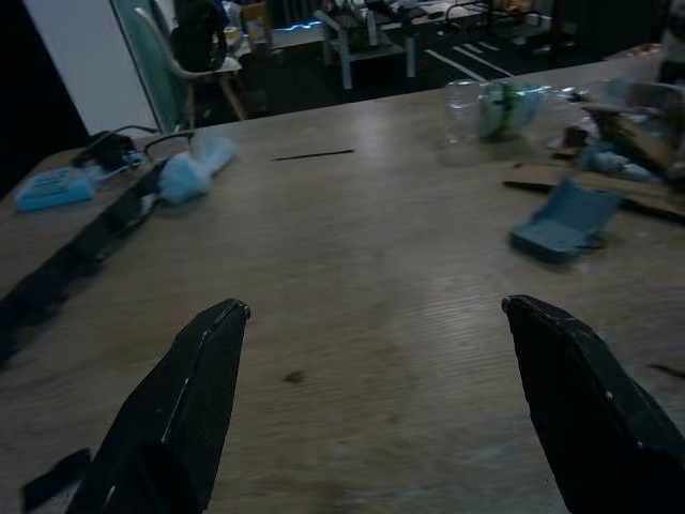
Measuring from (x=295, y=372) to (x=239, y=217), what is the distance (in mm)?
200

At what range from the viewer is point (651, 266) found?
0.28m

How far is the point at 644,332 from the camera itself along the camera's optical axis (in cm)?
23.6

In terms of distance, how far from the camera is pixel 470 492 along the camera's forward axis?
18.2 centimetres

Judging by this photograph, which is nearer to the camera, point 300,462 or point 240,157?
point 300,462

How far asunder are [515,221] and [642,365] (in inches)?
5.64

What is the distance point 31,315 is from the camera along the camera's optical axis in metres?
0.32

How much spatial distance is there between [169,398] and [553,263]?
10.88 inches

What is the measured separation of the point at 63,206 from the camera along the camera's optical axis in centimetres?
49.7

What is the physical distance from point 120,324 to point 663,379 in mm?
321

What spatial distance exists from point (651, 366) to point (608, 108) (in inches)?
11.27

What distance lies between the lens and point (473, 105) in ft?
1.53

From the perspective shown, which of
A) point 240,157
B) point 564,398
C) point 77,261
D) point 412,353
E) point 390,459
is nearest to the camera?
point 564,398

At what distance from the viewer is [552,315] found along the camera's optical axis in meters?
0.09

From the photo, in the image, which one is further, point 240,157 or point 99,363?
point 240,157

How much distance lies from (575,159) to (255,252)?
30.6 centimetres

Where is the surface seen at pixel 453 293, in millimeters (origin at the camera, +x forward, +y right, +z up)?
(281, 68, -24)

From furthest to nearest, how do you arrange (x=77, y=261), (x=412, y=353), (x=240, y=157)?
1. (x=240, y=157)
2. (x=77, y=261)
3. (x=412, y=353)

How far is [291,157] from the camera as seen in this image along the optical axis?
50.1 cm

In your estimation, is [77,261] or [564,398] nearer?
[564,398]

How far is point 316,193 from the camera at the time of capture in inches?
16.73

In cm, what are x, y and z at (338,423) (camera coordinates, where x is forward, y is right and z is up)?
(21.7, -0.4, -8.2)

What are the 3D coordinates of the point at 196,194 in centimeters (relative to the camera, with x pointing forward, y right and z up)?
(46.2, -15.8, 6.5)
